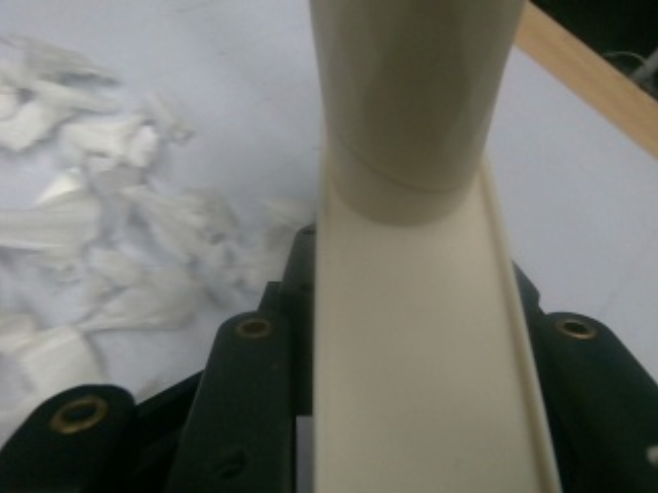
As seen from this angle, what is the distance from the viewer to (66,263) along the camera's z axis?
0.425 feet

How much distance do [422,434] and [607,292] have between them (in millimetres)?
144

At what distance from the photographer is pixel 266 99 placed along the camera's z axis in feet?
0.590

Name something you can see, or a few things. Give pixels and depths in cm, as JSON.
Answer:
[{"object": "brush", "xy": [412, 350], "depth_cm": 7.2}]

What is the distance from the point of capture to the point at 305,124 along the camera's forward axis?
0.583 feet

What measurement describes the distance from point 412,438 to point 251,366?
2.5 cm

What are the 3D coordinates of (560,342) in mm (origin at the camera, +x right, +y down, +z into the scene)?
(37, 15, 69)

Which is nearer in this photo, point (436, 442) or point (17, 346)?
point (436, 442)

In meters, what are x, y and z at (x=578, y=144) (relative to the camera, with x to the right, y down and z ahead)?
(0.123, -0.050, 0.213)

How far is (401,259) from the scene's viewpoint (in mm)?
83

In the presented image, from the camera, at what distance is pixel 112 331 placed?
123 millimetres

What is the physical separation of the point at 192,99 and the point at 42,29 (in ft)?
0.200

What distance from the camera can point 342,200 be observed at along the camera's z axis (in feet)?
0.304

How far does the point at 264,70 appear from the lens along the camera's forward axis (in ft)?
0.617

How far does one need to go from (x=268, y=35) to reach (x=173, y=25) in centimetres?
3.9

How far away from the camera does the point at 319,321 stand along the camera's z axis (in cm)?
7.6

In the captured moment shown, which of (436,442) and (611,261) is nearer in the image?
(436,442)
